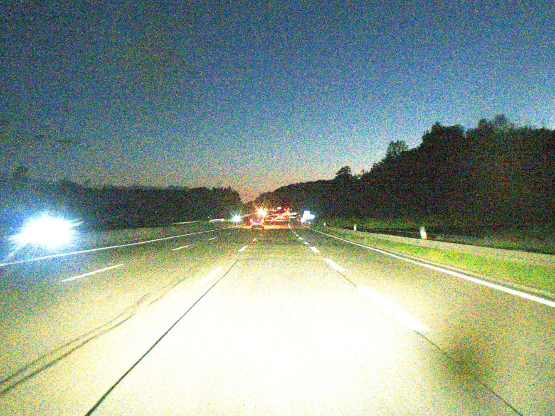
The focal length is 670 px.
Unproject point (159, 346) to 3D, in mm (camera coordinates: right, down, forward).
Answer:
(-1460, 1639, 8334)

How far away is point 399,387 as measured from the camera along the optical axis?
6.39 meters

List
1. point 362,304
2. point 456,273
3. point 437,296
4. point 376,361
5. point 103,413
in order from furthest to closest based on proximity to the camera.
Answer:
point 456,273, point 437,296, point 362,304, point 376,361, point 103,413

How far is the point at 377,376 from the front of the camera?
6.80 m

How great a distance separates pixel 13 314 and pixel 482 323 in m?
7.68

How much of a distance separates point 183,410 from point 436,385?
8.27ft

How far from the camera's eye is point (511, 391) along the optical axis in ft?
20.6

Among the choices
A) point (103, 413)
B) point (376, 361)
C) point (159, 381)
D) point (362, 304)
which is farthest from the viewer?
point (362, 304)

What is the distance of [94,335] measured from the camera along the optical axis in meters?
9.17

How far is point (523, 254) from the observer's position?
18.0 metres

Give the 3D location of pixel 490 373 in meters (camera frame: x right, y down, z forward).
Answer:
(2.25, 1.66, 7.01)

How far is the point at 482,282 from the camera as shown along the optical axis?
1805 cm

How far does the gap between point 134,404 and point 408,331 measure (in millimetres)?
5010

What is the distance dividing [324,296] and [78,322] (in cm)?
566

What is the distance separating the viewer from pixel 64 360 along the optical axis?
7585mm

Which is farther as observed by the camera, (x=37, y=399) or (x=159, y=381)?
(x=159, y=381)

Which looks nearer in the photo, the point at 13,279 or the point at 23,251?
the point at 13,279

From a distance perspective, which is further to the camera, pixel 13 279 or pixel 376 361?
pixel 13 279

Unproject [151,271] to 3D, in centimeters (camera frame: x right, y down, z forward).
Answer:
(-386, 187, 2068)

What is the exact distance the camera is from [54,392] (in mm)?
6114

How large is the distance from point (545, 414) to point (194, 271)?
1637 centimetres

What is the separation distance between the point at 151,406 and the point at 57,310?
6.69 metres

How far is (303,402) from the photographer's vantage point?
582 centimetres
